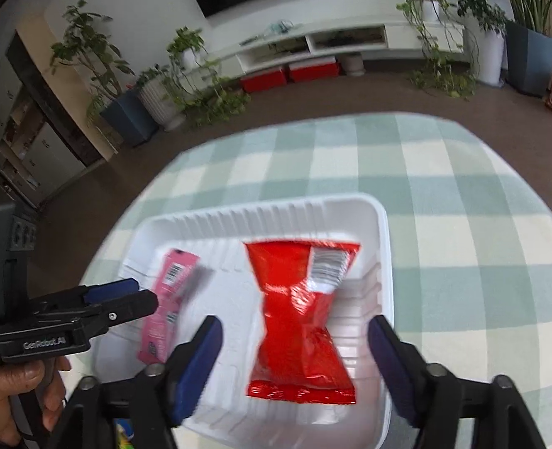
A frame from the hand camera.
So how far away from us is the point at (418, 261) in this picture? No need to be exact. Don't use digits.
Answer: Seventeen centimetres.
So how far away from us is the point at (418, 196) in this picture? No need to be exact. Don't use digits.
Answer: Twenty-one centimetres.
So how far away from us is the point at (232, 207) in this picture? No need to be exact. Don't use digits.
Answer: Twenty-three centimetres.
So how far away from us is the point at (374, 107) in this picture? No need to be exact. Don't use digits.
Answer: One hundred seventeen centimetres.
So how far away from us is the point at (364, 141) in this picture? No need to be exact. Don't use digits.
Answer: Twenty-seven centimetres.
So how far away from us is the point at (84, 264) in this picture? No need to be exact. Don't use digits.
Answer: One hundred thirty-four centimetres.
